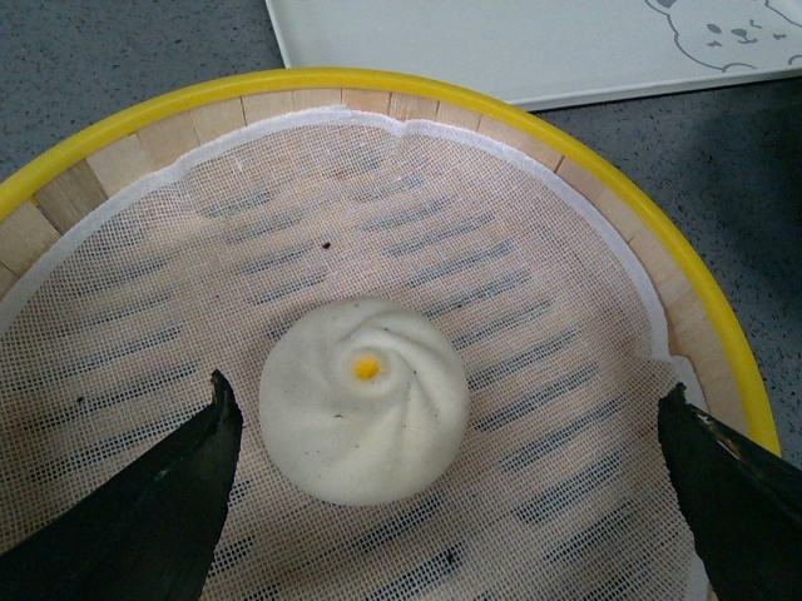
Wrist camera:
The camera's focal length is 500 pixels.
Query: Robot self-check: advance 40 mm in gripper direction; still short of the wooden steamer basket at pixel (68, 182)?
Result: Yes.
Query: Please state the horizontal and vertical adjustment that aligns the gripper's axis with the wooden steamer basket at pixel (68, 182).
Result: You'd move 10.6 cm left and 2.9 cm up.
